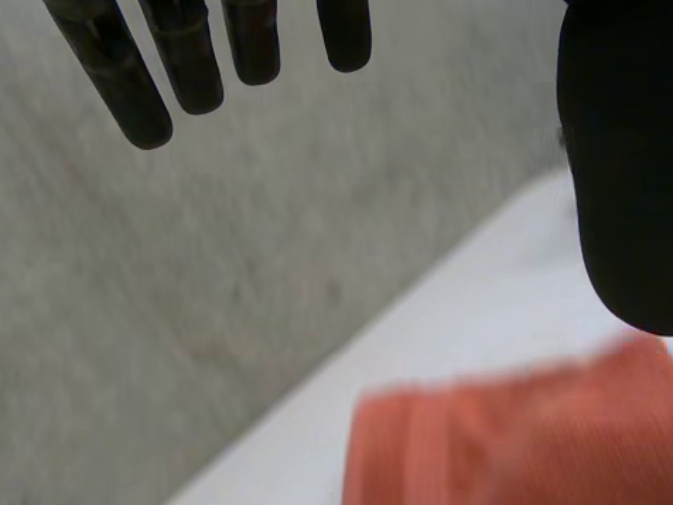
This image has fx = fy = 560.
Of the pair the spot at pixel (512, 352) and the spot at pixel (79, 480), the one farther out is the spot at pixel (79, 480).
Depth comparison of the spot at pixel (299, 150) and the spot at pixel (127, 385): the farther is the spot at pixel (299, 150).
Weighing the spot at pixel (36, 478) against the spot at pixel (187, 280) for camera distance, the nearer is the spot at pixel (36, 478).
